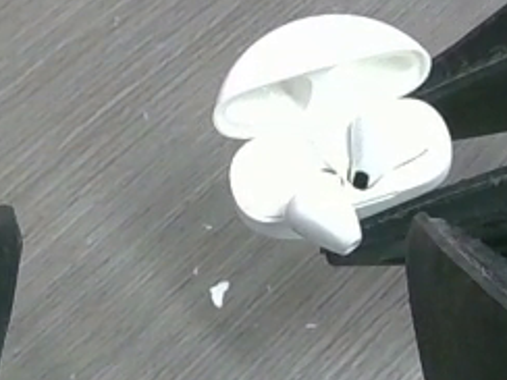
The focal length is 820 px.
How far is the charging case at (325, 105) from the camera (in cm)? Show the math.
Physical size ≈ 4.2 cm
Edge pixels: (303, 18), (353, 209)
Apparent size = √((353 - 303)² + (209 - 18)²) = 197 px
Depth = focal length × physical size / apparent size = 820 × 4.2 / 197 = 17.5 cm
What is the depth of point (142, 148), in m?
0.340
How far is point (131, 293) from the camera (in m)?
0.315
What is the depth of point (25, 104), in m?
0.344
